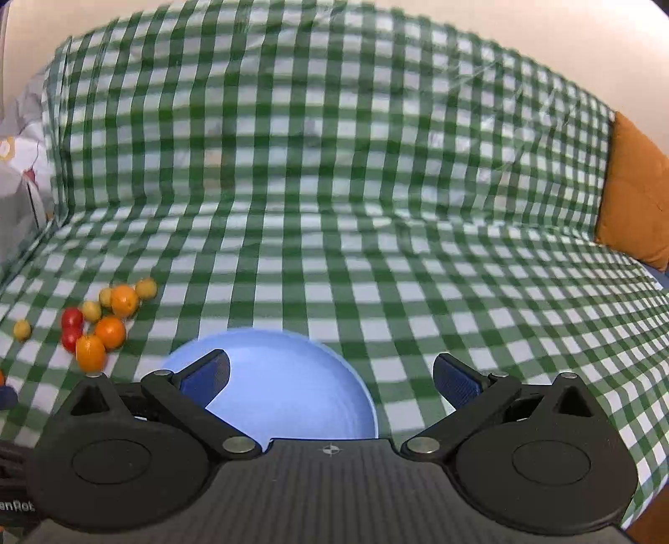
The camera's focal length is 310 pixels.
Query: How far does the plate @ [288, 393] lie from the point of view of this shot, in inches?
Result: Depth: 10.7 inches.
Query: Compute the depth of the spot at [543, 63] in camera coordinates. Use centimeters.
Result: Estimated at 50.5 centimeters.
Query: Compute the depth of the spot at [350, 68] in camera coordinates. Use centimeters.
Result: It's roughly 48.3 centimeters from the lens.
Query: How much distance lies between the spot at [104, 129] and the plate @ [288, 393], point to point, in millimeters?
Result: It comes to 584 millimeters.
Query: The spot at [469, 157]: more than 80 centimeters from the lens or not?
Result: No.
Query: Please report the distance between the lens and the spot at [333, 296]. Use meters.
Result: Maybe 0.389 meters.
